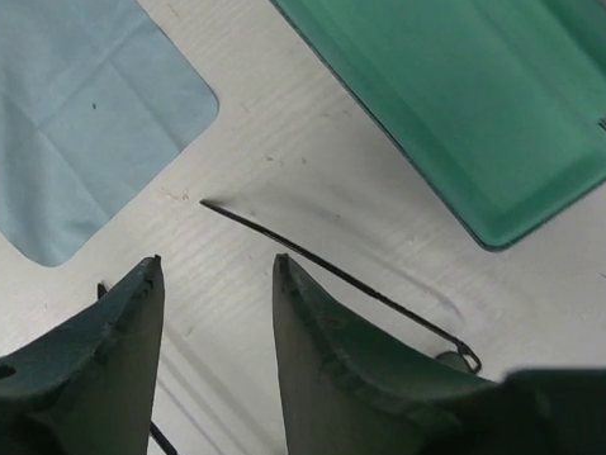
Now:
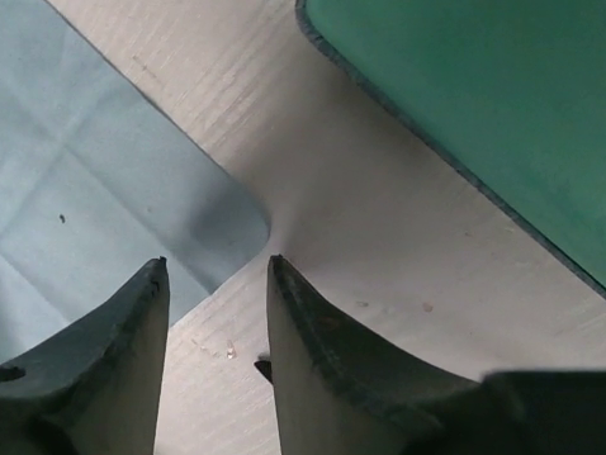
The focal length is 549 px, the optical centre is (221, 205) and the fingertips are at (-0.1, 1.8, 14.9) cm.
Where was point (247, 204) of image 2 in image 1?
[208, 92]
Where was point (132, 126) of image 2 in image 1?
[150, 46]
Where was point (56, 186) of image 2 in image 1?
[95, 84]
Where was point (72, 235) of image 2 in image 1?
[98, 117]
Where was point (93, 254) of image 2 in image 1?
[108, 129]
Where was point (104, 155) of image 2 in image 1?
[130, 63]
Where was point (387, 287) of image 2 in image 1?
[283, 146]
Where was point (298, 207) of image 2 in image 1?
[237, 95]
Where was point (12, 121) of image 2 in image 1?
[78, 41]
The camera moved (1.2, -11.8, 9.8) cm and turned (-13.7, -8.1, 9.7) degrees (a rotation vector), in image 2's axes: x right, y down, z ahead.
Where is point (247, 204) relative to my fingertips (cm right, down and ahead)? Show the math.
Same point in image 1: (208, 92)
Lens distortion: small
With the camera's turn undone = (208, 92) rotated by (13.7, 8.1, -9.7) degrees = (256, -58)
Parallax in y = -58 - 204 = -262 px
Pixels from centre = -58 - 205 = -263 px
Depth = (focal length * move down - pixels from centre * move ahead) / parallax = (549 * (-11.8) - (-263) * 9.8) / (-262) = (-6478.2 - (-2577.4)) / (-262) = -3900.8 / (-262) = 14.9 cm
Right of the camera = (x - centre x) * depth / focal length = (247 - 221) * 14.9 / 549 = 0.7 cm
Down from the camera = (y - centre y) * depth / focal length = (204 - 205) * 14.9 / 549 = 0.0 cm
Offset = (right, down, depth) - fingertips = (0.7, 0.0, 14.9) - (-0.1, 1.8, 14.9) = (0.8, -1.8, 0.0) cm
Between the fingers? maybe
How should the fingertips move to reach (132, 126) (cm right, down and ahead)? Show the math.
Same point in image 1: (150, 46)
Lens distortion: small
With the camera's turn undone = (150, 46) rotated by (13.7, 8.1, -9.7) degrees = (185, -97)
Parallax in y = -97 - 126 = -223 px
Pixels from centre = -97 - 205 = -302 px
Depth = (focal length * move down - pixels from centre * move ahead) / parallax = (549 * (-11.8) - (-302) * 9.8) / (-223) = (-6478.2 - (-2959.6)) / (-223) = -3518.6 / (-223) = 15.8 cm
Right of the camera = (x - centre x) * depth / focal length = (132 - 221) * 15.8 / 549 = -2.6 cm
Down from the camera = (y - centre y) * depth / focal length = (126 - 205) * 15.8 / 549 = -2.3 cm
Offset = (right, down, depth) - fingertips = (-2.6, -2.3, 15.8) - (-0.1, 1.8, 14.9) = (-2.5, -4.1, 0.9) cm
Between the fingers? no
